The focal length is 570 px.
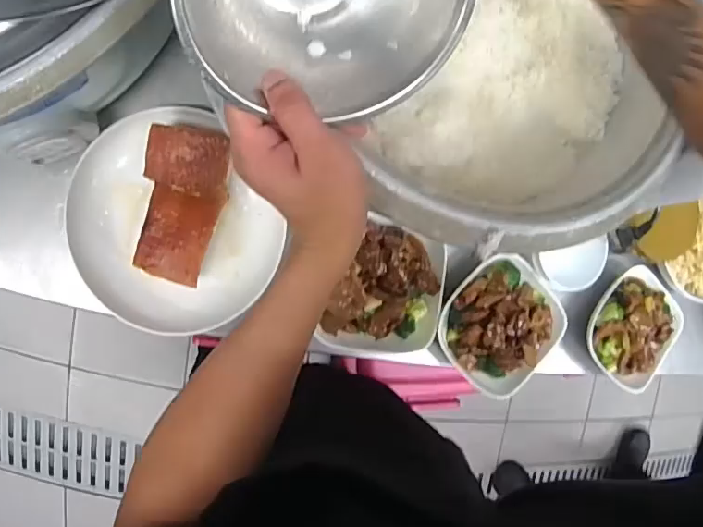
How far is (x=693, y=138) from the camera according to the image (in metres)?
0.319

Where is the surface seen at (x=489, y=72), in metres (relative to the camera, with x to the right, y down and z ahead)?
(0.138, -0.190, 0.538)

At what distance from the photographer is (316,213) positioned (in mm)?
334

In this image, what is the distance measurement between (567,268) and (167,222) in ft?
1.511

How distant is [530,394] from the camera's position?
1.592 m

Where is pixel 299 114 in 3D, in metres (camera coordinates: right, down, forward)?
(-0.030, -0.084, 0.317)

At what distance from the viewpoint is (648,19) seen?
0.324 meters

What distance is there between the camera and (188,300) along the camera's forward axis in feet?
1.970

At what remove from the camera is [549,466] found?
1.651 m

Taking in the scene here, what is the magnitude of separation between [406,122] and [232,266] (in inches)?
10.36

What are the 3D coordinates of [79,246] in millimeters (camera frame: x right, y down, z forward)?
(-276, -9, 535)

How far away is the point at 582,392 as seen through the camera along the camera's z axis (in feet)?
5.308

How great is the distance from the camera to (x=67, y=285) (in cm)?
61.8

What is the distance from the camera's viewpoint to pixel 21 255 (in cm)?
59.1
